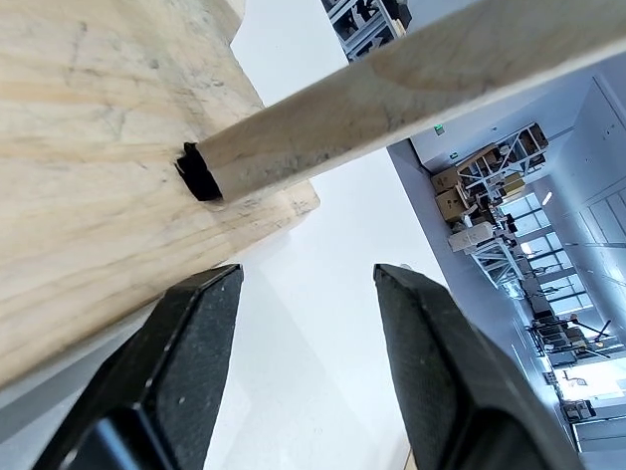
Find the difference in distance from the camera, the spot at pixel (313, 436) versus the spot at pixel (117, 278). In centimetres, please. 5.6
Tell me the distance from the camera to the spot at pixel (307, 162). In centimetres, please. 8.2
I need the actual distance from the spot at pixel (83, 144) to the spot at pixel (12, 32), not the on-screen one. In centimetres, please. 2.9
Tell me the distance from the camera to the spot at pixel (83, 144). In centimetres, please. 7.0
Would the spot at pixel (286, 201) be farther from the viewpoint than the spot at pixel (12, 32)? Yep
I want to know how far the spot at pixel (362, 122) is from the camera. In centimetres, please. 7.5
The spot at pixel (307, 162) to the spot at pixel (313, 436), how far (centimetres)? 10.8
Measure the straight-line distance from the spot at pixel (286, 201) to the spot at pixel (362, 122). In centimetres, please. 6.3
